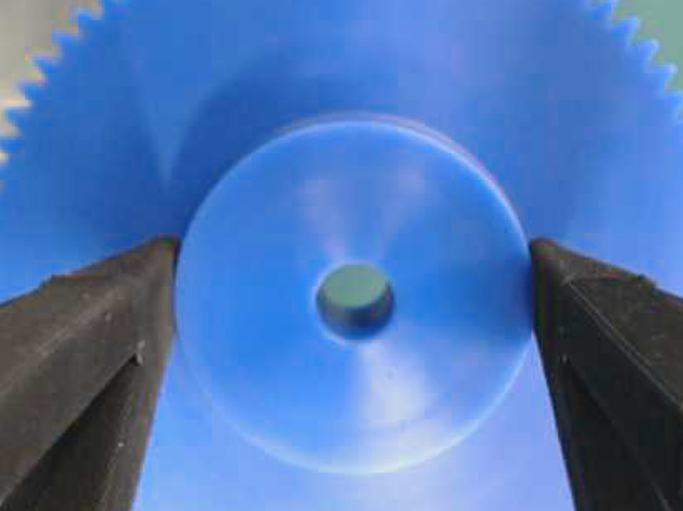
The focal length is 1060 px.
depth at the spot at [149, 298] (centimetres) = 15.4
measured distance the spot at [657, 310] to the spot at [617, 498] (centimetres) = 2.4
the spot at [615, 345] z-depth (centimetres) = 11.8
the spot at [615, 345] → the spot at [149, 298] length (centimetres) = 6.9
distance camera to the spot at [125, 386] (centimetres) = 14.6
